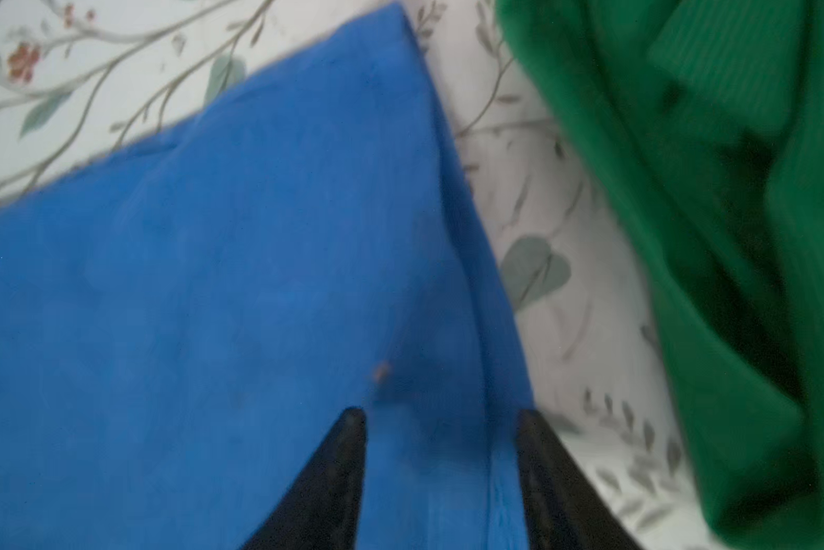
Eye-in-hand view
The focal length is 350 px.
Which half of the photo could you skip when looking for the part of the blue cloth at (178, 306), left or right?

Right.

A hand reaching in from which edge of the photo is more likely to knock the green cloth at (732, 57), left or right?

Right.

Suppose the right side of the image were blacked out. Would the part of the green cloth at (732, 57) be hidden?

Yes.

